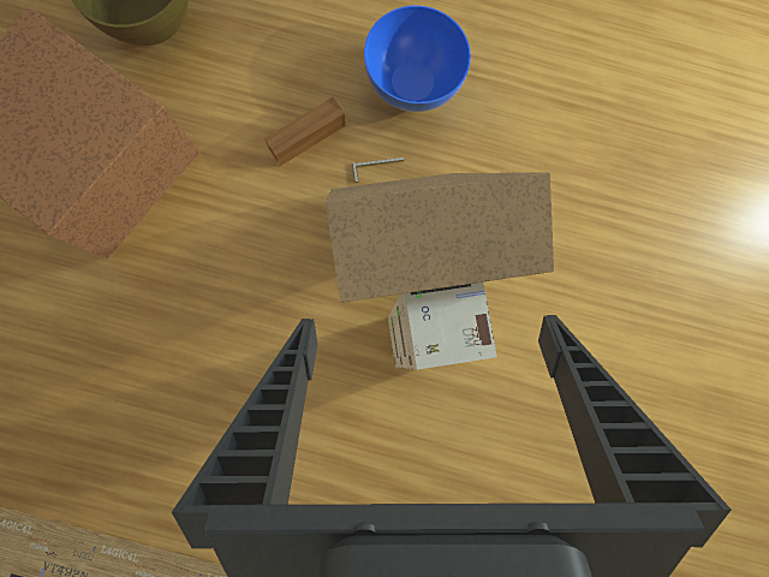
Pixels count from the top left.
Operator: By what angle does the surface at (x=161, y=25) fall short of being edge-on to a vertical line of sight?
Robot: About 9 deg.
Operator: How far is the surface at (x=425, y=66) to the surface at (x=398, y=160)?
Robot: About 9.6 centimeters.
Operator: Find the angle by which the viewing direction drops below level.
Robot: About 81 deg.
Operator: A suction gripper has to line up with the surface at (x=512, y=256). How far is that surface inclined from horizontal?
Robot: About 22 deg.
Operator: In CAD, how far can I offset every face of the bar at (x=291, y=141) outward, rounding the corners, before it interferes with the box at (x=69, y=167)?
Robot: About 6.1 centimeters.
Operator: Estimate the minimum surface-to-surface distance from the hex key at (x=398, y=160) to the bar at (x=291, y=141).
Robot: About 3.3 centimeters.
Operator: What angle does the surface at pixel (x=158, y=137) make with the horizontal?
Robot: About 90 deg.
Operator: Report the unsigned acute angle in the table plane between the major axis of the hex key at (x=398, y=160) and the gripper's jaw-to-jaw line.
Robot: About 8 deg.
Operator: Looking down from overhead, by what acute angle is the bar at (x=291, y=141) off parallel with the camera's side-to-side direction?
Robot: About 34 deg.
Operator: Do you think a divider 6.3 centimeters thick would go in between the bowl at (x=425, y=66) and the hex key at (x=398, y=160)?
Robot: Nope.
